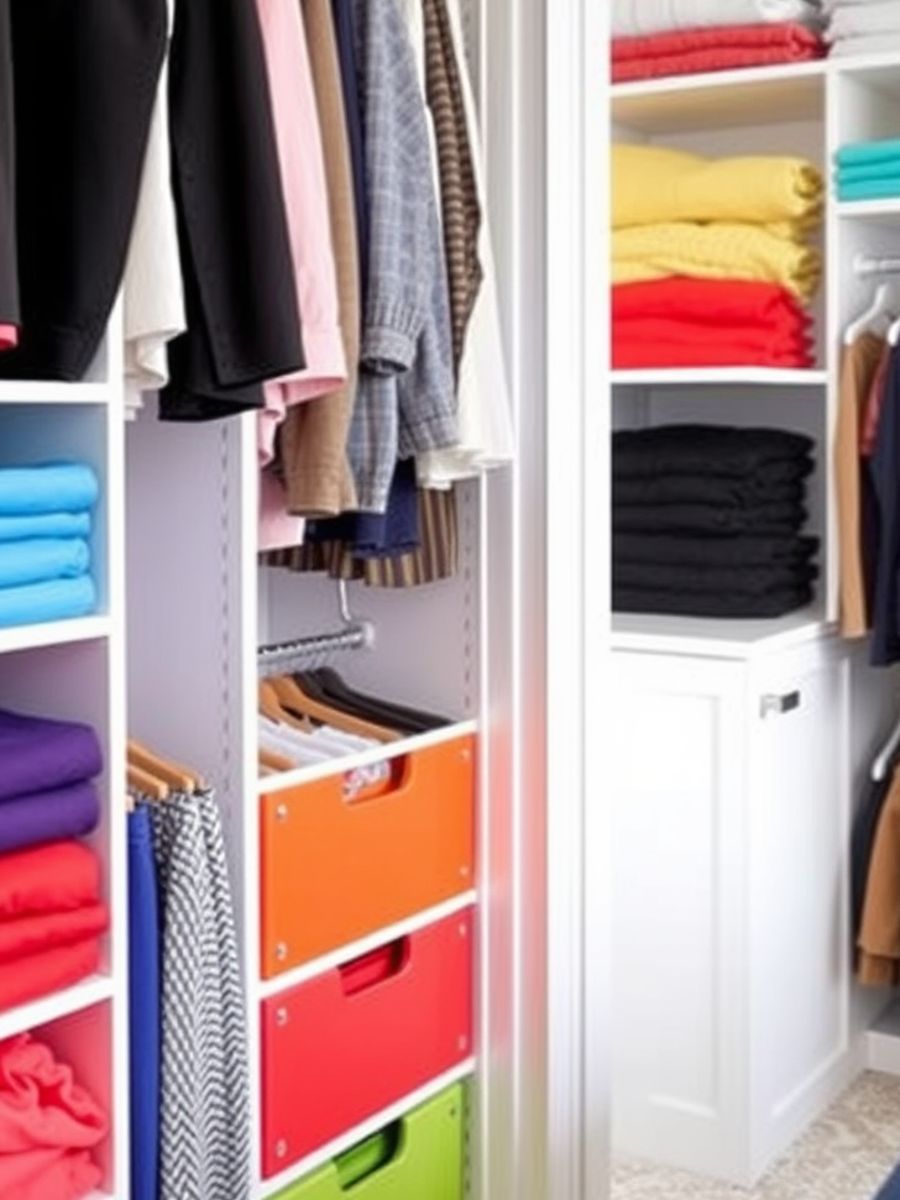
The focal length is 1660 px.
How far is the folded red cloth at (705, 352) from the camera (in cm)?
316.2
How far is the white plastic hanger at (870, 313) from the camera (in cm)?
322.1
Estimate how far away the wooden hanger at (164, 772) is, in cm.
183.3
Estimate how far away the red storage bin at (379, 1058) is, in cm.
206.6
